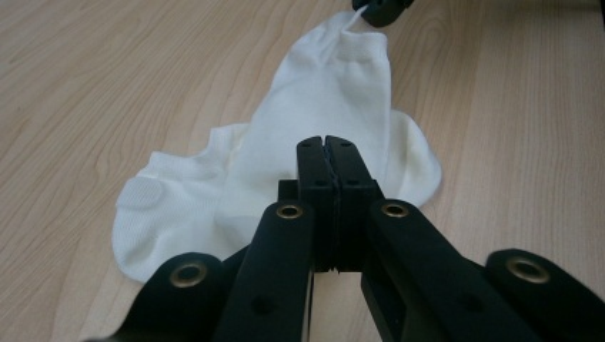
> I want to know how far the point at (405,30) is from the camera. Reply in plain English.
Close to 0.237 m.
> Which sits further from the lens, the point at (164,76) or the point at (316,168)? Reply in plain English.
The point at (164,76) is deeper.
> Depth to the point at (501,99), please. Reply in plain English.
About 0.197 m from the camera.
